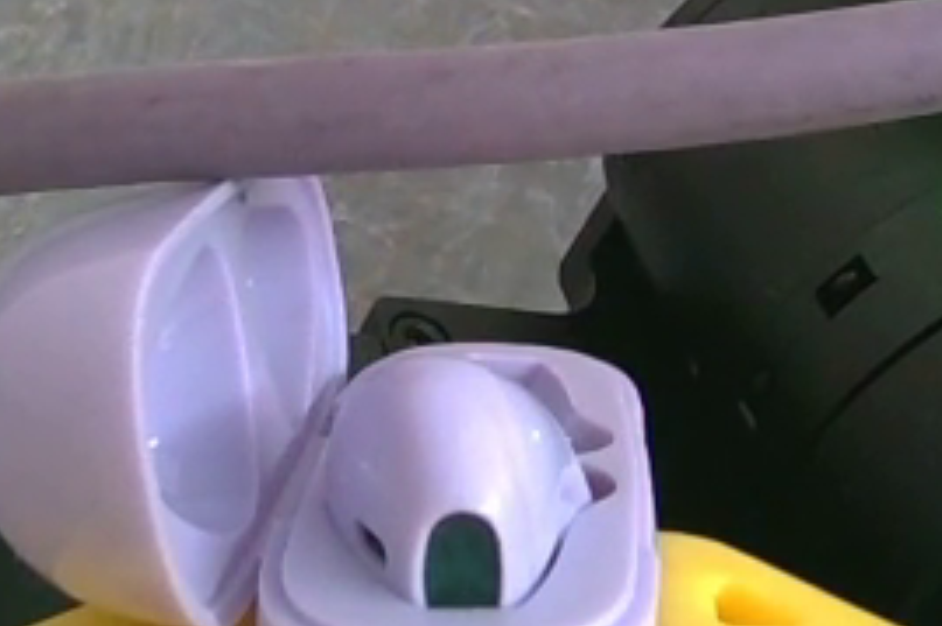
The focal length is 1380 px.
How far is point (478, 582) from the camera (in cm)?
6.4
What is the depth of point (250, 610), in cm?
7.5
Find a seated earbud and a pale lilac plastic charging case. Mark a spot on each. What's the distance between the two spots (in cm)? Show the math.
Seated earbud: at (453, 477), depth ≈ 6.4 cm
Pale lilac plastic charging case: at (152, 389), depth ≈ 6.5 cm
Difference across the image ≈ 1.5 cm
Depth difference = 6.5 - 6.4 = 0.1 cm
Distance = sqrt(difference across the image^2 + depth difference^2) = sqrt(1.5^2 + 0.1^2) = 1.5 cm
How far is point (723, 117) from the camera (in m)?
0.081
